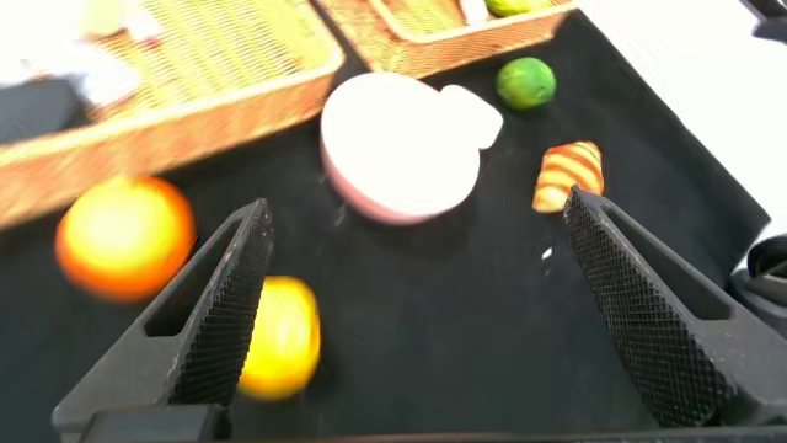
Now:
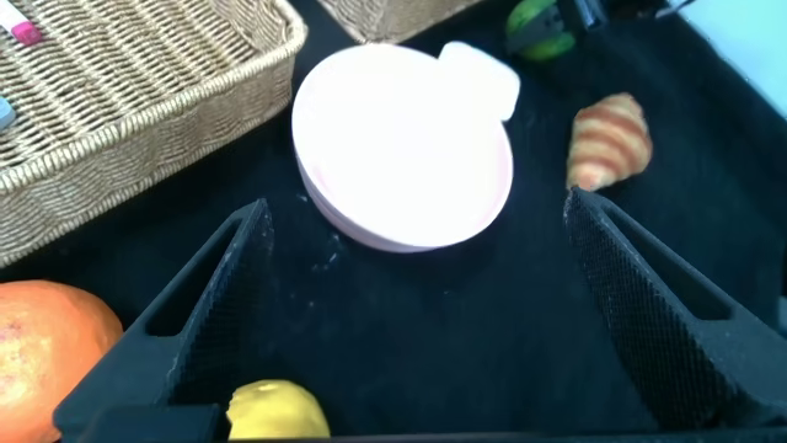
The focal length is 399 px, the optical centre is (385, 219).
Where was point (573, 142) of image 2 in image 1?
[541, 171]
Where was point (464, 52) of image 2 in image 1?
[460, 92]
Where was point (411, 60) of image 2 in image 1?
[416, 91]
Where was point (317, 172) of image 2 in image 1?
[337, 151]
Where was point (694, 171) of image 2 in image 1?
[646, 212]
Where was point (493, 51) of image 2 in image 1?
[485, 96]
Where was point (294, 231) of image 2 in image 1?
[313, 200]
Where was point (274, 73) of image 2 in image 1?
[315, 86]
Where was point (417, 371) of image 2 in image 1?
[392, 314]
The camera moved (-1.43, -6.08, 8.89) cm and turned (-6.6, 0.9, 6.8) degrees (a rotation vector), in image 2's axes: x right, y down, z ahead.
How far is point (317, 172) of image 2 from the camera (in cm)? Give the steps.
Match in image 1: (337, 151)
Lens distortion: small
Corrected for the turn = (337, 151) rotated by (6.6, -0.9, -6.8) degrees = (319, 109)
Parallax in y = 109 - 172 = -63 px
Pixels from centre = 109 - 219 = -110 px
Depth = (focal length * move down - pixels from centre * move ahead) / parallax = (399 * (-6.08) - (-110) * 8.89) / (-63) = (-2425.92 - (-977.9)) / (-63) = -1448.02 / (-63) = 23.0 cm
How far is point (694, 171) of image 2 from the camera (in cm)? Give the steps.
Match in image 1: (646, 212)
Lens distortion: small
Corrected for the turn = (646, 212) rotated by (6.6, -0.9, -6.8) degrees = (635, 135)
Parallax in x = 635 - 694 = -59 px
Pixels from centre = 635 - 385 = 250 px
Depth = (focal length * move right - pixels from centre * move ahead) / parallax = (399 * (-1.43) - 250 * 8.89) / (-59) = (-570.57 - 2222.5) / (-59) = -2793.07 / (-59) = 47.3 cm
